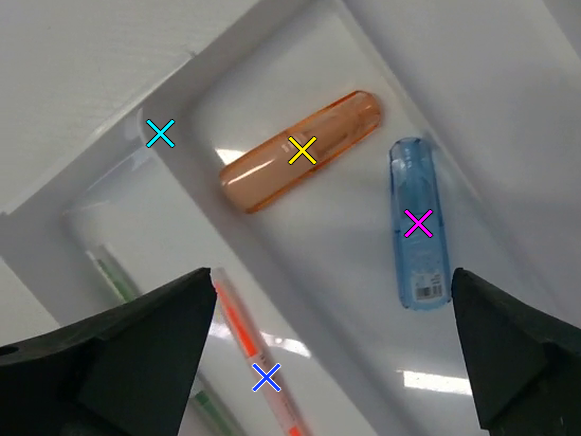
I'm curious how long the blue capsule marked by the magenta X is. 0.087 m
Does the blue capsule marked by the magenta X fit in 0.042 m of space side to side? yes
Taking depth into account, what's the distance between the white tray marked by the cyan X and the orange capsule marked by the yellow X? 0.068 m
